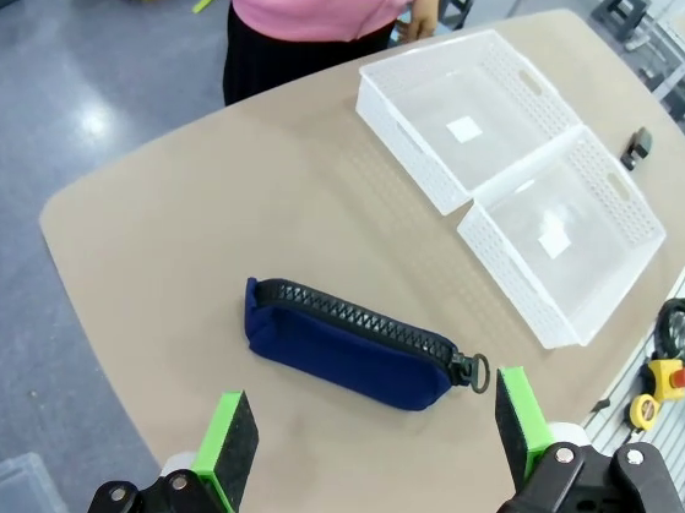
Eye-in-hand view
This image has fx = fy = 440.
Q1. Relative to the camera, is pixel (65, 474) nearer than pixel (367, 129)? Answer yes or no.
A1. No

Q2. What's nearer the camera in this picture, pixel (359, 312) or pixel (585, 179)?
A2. Pixel (359, 312)

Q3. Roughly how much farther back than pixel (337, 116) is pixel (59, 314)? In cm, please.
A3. 64.1 cm

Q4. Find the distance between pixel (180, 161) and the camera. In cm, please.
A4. 50.5 cm

